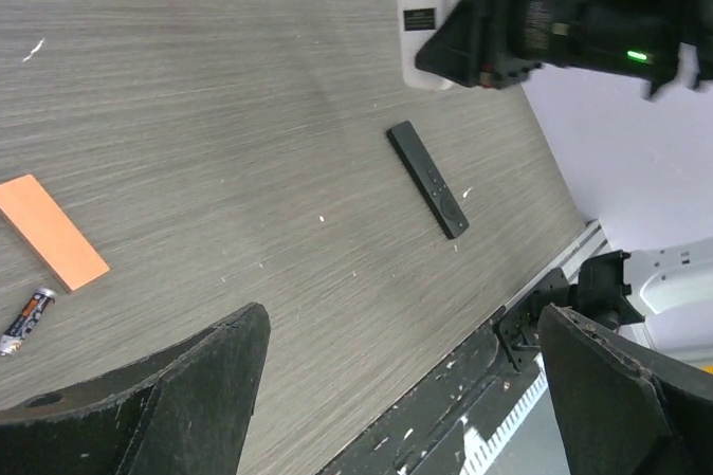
In this wrist-cam shot, is the black remote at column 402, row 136 right of the fingers?
A. No
B. Yes
A.
Would the gripper still be short of the black remote after advancing 300 mm in the direction it points?
A. Yes
B. No
A.
